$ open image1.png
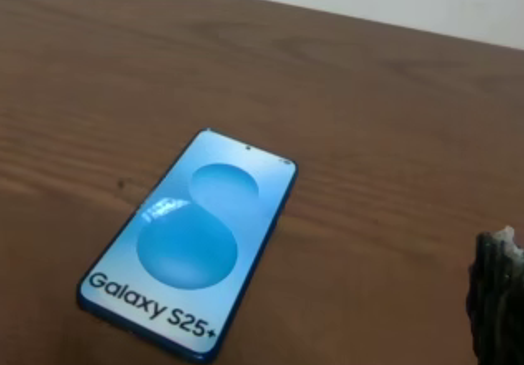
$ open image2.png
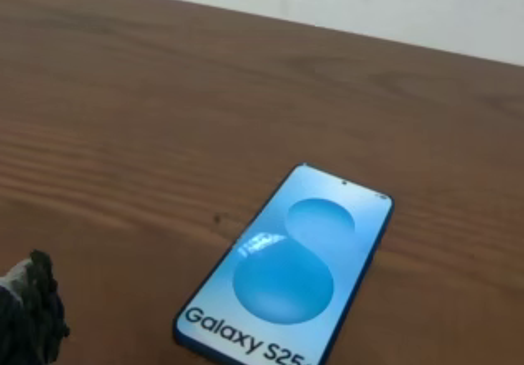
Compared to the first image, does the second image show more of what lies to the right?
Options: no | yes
no
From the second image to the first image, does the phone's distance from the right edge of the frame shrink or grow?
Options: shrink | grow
grow
